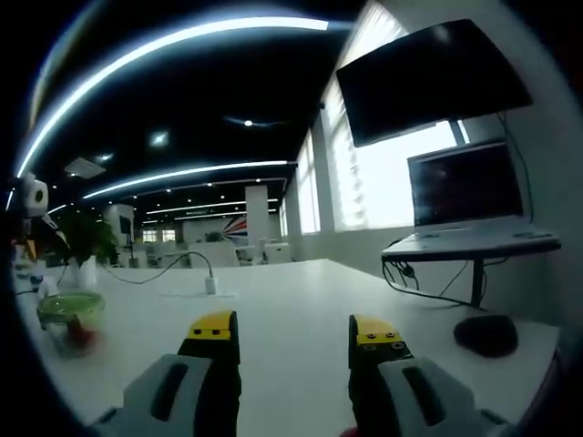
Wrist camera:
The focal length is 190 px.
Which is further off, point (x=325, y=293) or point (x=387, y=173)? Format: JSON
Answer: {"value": "point (x=387, y=173)"}
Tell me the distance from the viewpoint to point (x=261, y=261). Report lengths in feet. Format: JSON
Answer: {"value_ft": 9.4}
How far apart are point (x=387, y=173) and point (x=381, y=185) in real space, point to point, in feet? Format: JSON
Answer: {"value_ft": 0.4}
